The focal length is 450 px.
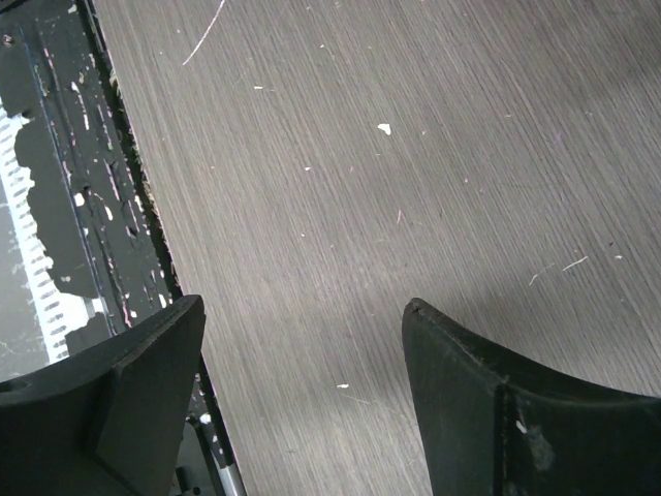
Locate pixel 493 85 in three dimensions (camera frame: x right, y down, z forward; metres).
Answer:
(0.110, -0.111, 0.309)

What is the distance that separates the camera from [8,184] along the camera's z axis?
15.34 inches

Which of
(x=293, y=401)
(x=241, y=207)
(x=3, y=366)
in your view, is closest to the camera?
(x=293, y=401)

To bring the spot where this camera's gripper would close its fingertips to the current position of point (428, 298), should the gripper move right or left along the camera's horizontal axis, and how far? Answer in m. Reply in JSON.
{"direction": "right", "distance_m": 0.076}

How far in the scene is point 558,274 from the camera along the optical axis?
0.290 meters

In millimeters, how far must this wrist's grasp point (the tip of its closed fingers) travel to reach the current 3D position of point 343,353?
176

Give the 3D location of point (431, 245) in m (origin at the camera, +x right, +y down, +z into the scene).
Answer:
(0.068, -0.002, 0.309)

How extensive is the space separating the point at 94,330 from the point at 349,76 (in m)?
0.286

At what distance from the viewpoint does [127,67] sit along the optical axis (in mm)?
377

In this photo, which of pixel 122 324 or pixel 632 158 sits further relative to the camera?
pixel 122 324

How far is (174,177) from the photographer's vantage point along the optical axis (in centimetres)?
35.7

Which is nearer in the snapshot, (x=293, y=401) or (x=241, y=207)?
(x=293, y=401)

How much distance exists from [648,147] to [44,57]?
1.598 feet

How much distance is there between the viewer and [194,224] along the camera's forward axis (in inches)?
13.74

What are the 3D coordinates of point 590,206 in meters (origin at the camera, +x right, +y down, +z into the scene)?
(0.164, -0.026, 0.290)

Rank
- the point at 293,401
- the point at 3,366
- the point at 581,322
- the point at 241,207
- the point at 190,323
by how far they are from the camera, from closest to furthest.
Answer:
the point at 190,323, the point at 581,322, the point at 293,401, the point at 241,207, the point at 3,366

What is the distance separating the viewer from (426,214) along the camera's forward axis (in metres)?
0.311

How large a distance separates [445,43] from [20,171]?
376mm

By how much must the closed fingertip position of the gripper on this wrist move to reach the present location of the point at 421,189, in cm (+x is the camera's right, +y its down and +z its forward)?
(7.3, -6.0, 16.4)

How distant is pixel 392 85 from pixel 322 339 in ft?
0.621

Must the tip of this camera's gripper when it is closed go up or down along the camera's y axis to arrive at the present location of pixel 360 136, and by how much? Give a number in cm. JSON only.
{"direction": "up", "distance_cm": 10.0}

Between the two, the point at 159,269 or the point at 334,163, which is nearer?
the point at 334,163

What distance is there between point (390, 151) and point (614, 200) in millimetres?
144

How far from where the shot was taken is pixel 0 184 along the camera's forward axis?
39.2 centimetres

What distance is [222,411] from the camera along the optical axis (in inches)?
12.97

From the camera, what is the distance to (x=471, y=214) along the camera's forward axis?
0.999 feet

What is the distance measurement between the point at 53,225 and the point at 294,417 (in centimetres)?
26.3
